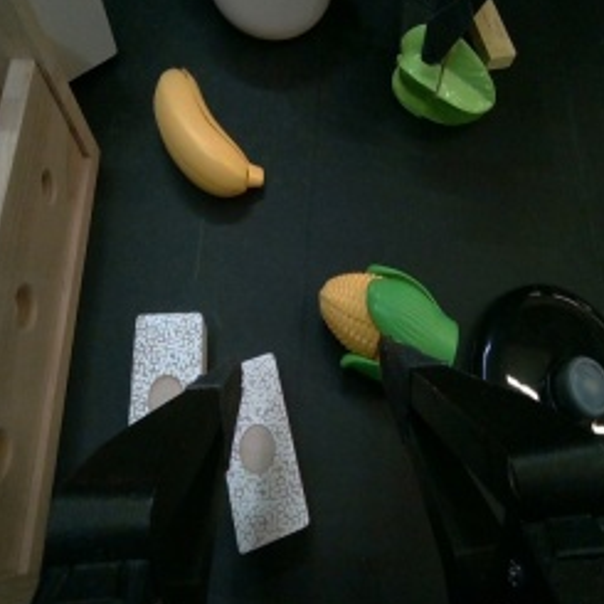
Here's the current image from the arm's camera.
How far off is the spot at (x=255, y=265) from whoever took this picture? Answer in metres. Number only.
0.216
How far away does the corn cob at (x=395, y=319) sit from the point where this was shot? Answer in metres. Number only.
0.181
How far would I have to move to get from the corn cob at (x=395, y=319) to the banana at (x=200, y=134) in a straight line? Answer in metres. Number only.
0.126
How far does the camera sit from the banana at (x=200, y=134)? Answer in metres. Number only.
0.209
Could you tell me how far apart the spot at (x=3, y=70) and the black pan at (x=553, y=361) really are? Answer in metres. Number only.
0.289
